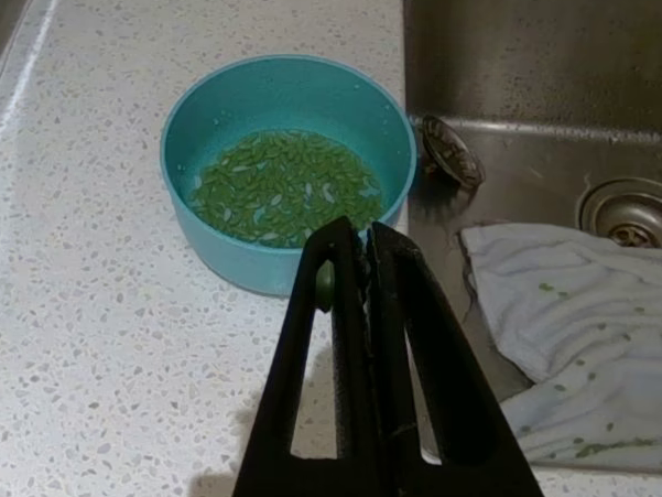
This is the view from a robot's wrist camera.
the bowl at pixel x=237, y=263 to pixel x=131, y=368 straight line: 0.064 m
depth of pixel x=151, y=278: 0.317 m
pixel x=499, y=88 depth: 0.603 m
pixel x=563, y=310 range from camera: 0.529 m
the bowl at pixel x=237, y=263 vs pixel x=499, y=121 nearer camera: The bowl at pixel x=237, y=263
depth at pixel x=584, y=154: 0.633 m
d_depth(pixel x=511, y=334, pixel x=131, y=368): 0.225 m
